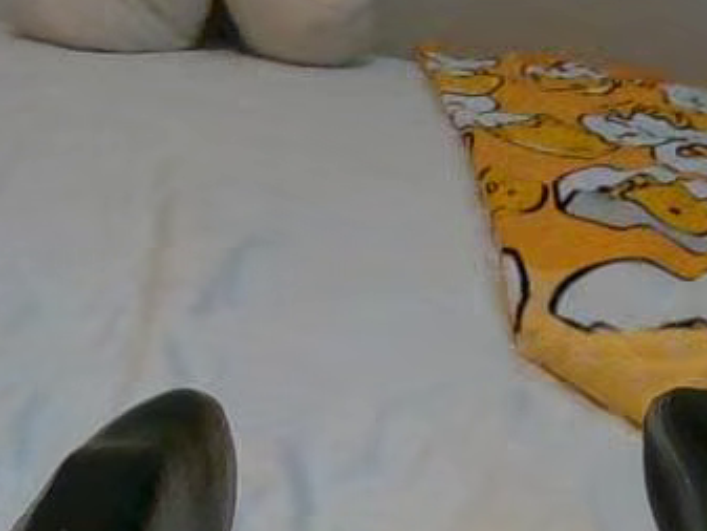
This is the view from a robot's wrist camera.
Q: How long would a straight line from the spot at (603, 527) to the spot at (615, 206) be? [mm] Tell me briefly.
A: The distance separating the spot at (603, 527) and the spot at (615, 206) is roughly 390 millimeters.
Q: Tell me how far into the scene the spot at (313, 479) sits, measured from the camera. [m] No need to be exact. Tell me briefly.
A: The depth of the spot at (313, 479) is 0.34 meters.
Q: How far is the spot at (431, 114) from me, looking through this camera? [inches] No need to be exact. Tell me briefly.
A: Looking through the camera, the spot at (431, 114) is about 37 inches away.
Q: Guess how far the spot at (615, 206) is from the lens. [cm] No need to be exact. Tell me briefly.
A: Measured from the camera, the spot at (615, 206) is 67 centimeters away.
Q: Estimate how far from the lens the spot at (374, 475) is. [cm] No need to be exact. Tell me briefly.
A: From the viewpoint of this photo, the spot at (374, 475) is 34 centimeters away.
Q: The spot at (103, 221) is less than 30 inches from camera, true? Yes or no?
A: yes
